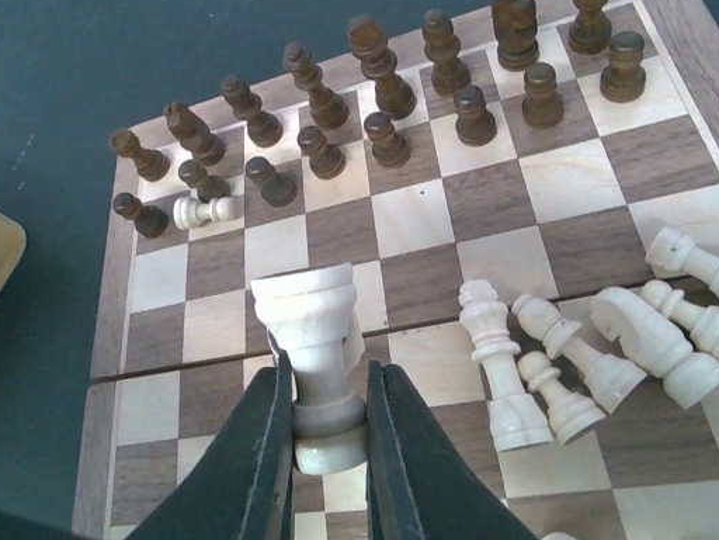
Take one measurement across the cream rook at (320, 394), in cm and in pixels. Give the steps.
Physical size ≈ 3.1 cm
Opposite edges: (300, 272), (334, 473)
Apparent size = √((334 - 300)² + (473 - 272)²) = 204 px
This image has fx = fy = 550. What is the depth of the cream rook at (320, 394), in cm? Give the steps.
Depth = focal length × physical size / apparent size = 550 × 3.1 / 204 = 8.4 cm
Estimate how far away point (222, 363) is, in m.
0.228
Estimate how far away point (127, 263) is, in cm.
27.3
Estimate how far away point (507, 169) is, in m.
0.217
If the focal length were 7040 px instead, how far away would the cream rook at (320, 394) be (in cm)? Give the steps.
Depth = focal length × physical size / apparent size = 7040 × 3.1 / 204 = 107.0 cm
